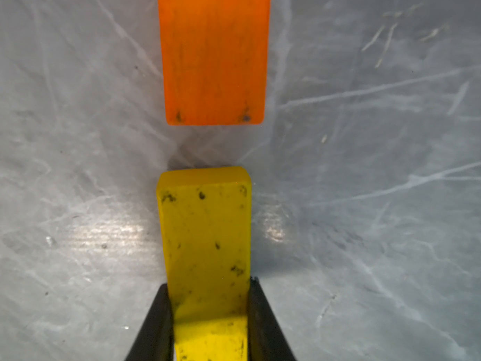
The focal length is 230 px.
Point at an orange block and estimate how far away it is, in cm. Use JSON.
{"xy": [213, 39], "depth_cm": 6.2}
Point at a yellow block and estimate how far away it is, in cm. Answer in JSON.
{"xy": [206, 223], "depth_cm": 7.5}
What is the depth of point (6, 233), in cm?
9.1
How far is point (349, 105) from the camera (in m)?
0.083
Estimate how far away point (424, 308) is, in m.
0.113
